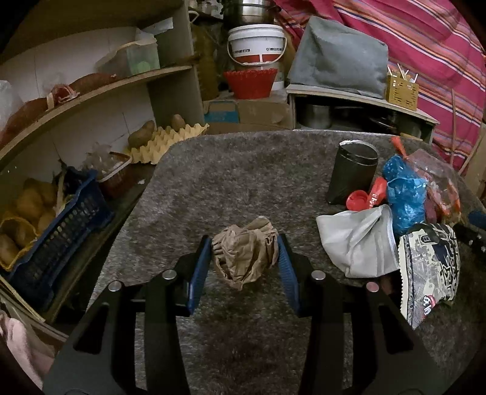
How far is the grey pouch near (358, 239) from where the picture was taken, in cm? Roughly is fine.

Estimated at 15 centimeters.

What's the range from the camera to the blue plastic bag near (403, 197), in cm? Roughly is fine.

I'd estimate 12 centimeters.

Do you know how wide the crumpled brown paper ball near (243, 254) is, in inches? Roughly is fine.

I'd estimate 2 inches.

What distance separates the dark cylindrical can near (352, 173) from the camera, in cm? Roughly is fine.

It's about 19 centimeters away.

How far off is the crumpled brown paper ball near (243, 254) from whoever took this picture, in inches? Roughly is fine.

It's about 4 inches away.

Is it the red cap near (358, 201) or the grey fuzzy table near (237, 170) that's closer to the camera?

The red cap, by the look of it.

